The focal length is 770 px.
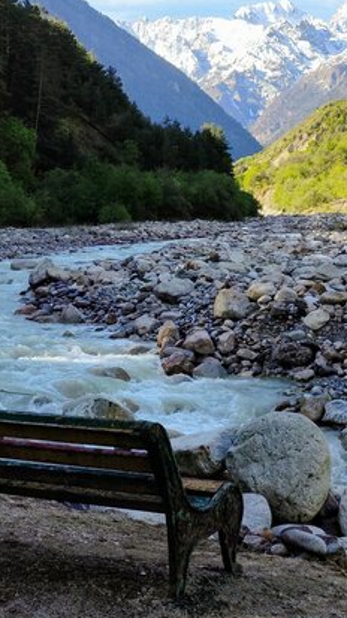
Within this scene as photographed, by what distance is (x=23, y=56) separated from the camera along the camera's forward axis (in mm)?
60487

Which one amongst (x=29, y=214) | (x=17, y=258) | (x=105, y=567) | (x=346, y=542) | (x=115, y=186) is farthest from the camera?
(x=115, y=186)

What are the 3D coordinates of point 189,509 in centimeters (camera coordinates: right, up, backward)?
(7, -97, -403)

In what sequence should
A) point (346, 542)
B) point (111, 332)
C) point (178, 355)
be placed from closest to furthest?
point (346, 542) < point (178, 355) < point (111, 332)

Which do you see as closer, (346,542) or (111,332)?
(346,542)

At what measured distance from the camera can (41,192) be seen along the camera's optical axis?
50225 millimetres

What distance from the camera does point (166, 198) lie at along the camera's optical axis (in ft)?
202

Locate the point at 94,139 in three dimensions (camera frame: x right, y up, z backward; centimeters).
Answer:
(-736, 1597, -7108)

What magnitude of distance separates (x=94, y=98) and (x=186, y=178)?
14.8 m

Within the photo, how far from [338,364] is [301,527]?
606cm

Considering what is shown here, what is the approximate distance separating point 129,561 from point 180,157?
76020 millimetres

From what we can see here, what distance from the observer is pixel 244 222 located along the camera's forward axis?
6570cm

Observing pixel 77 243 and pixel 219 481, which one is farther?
pixel 77 243

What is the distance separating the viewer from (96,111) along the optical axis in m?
74.9

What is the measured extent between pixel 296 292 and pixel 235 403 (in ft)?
12.7

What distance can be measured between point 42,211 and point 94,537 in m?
43.6

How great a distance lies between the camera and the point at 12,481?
4.13 m

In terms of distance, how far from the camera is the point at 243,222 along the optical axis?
65.6 m

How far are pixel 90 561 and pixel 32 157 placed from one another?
51.8 metres

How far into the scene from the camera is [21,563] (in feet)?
14.9

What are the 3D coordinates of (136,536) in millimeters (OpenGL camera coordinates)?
(-261, -1492, -5438)

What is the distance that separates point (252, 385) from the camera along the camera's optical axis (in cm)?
1122

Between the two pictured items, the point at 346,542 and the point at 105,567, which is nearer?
the point at 105,567
